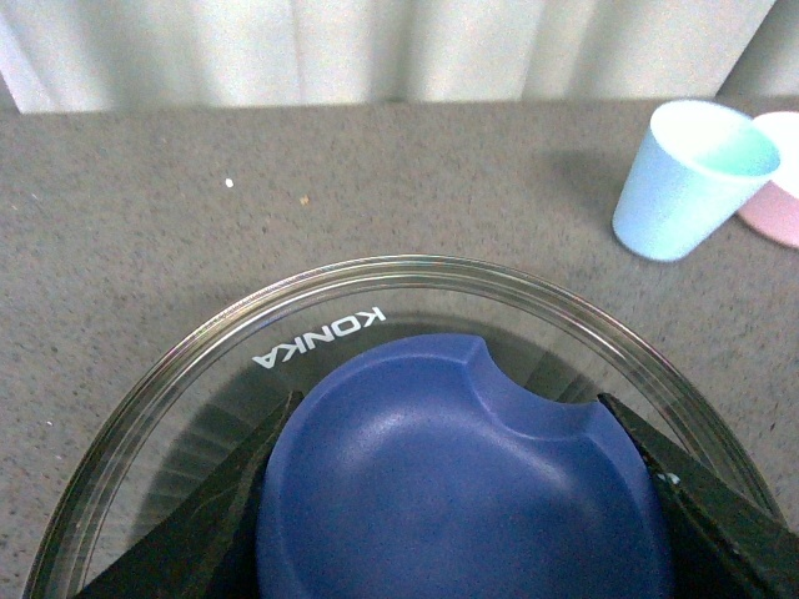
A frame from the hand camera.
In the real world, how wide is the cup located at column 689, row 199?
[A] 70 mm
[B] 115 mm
[A] 70 mm
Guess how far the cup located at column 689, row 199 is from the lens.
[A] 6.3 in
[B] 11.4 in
[B] 11.4 in
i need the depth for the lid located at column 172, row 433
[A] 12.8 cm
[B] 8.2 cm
[A] 12.8 cm
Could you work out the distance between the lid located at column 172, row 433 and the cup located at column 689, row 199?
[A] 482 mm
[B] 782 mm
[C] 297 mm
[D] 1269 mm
[C] 297 mm
